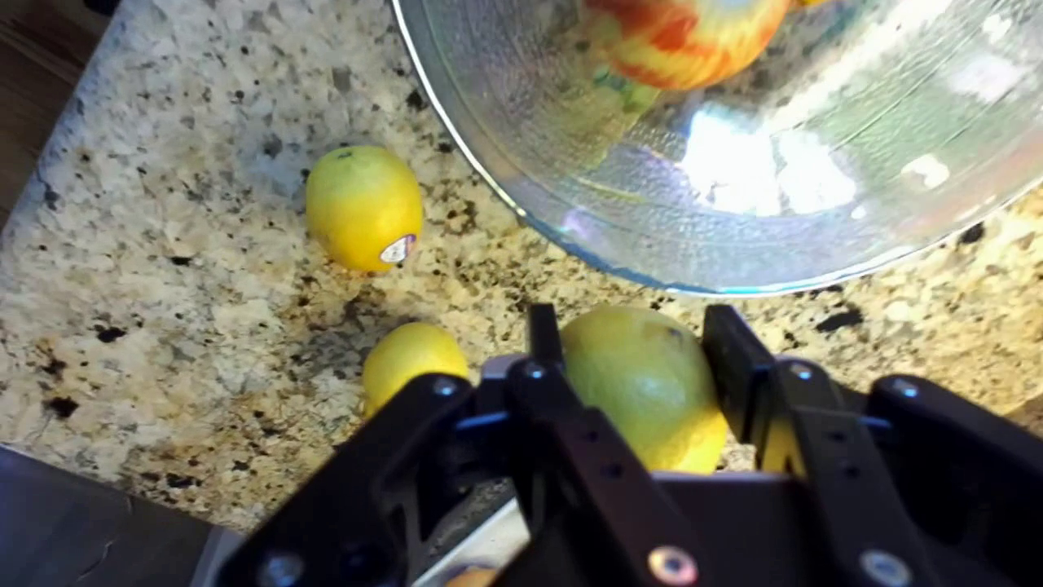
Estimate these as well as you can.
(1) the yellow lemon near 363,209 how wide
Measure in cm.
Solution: 5.4
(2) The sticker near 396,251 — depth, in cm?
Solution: 29.9
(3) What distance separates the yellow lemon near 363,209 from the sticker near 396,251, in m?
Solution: 0.030
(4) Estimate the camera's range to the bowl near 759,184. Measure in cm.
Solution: 30.6
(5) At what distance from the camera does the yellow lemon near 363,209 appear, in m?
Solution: 0.278
